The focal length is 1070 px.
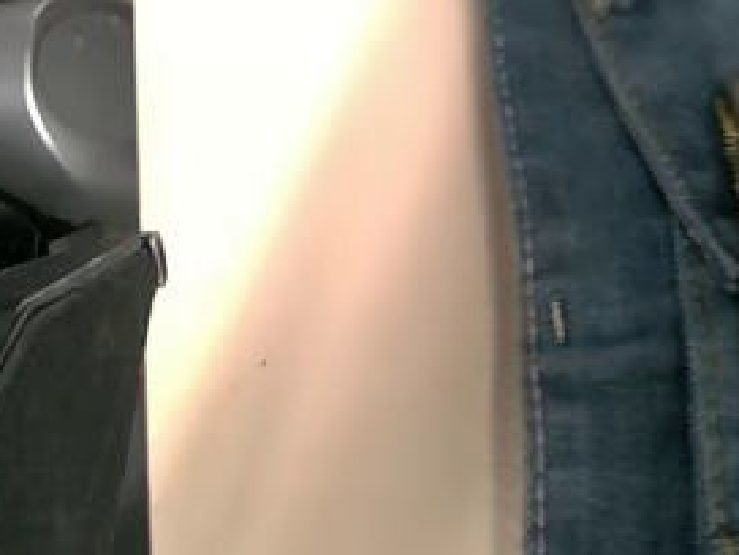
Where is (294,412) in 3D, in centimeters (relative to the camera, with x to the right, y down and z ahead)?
(-1.6, 3.0, 24.8)

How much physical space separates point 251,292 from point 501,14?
8.8 centimetres

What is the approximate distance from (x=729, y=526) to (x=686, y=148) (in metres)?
0.075

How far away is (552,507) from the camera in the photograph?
19.8 centimetres

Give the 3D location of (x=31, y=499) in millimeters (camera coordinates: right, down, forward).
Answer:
(-23, 15, 76)

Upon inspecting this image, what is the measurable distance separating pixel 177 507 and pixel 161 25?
0.117 metres

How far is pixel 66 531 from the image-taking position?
0.082 meters

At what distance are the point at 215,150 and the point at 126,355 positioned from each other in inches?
6.85

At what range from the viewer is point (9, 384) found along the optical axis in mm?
73

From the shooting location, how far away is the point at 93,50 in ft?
1.472

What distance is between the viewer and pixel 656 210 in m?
0.212

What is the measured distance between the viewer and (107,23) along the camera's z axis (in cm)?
45.5

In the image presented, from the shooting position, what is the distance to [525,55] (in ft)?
0.729

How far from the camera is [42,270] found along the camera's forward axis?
88 mm

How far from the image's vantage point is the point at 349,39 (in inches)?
10.54

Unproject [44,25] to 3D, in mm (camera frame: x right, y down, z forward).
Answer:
(-130, -102, 434)

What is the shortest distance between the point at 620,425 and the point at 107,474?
5.09 inches
